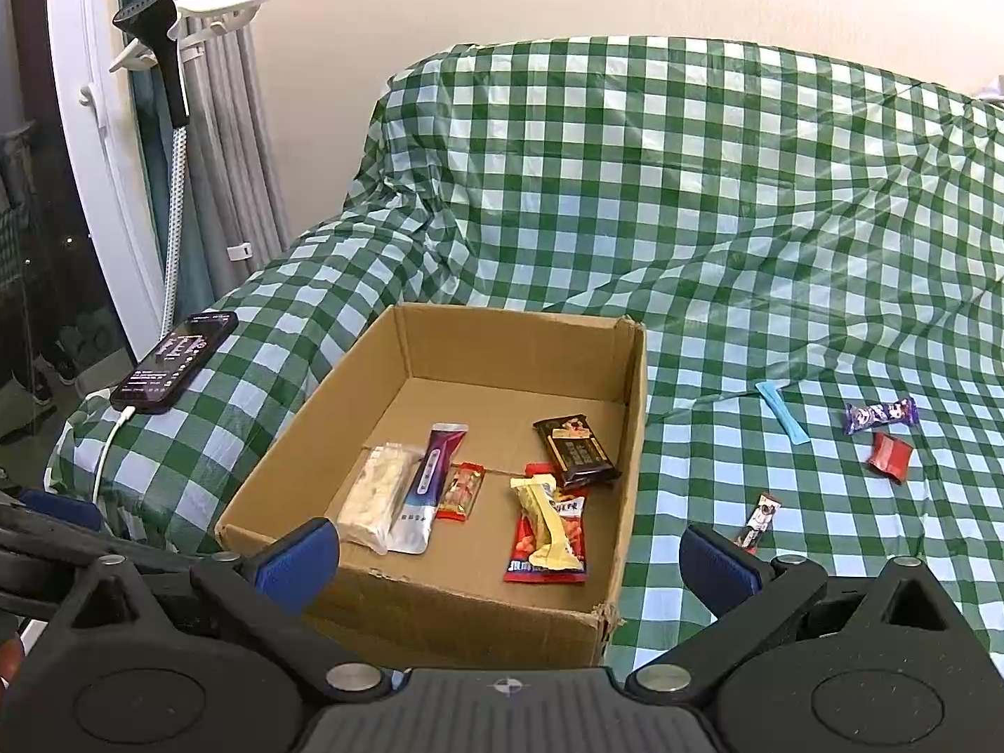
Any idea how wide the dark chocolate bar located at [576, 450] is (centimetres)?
4.9 centimetres
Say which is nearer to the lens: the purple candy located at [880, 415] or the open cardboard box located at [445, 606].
the open cardboard box
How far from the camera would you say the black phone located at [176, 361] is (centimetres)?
41.1 centimetres
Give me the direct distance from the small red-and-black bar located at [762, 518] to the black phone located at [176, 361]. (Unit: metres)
0.559 metres
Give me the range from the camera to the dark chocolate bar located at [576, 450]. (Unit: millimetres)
469 millimetres
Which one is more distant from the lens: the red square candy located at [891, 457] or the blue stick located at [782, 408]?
the blue stick
